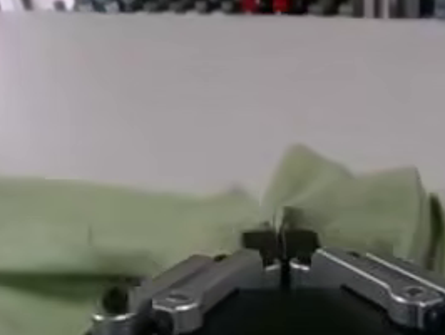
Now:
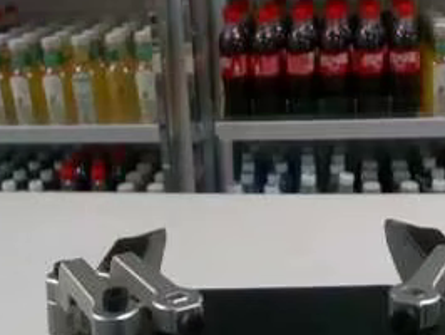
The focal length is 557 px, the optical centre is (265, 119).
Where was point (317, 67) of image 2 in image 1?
out of view
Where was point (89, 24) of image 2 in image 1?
out of view
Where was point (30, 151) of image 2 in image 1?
out of view
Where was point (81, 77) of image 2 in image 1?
out of view
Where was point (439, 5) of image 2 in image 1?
out of view
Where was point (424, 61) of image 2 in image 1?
out of view
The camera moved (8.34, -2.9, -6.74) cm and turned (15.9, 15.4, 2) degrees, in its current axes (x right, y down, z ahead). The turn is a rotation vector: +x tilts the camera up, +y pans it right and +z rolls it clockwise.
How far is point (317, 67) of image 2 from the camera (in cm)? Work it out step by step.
Match in image 1: out of view, so can't triangulate
Depth ≈ 117.1 cm
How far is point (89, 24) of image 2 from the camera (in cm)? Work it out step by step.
Match in image 1: out of view, so can't triangulate
Depth ≈ 137.4 cm
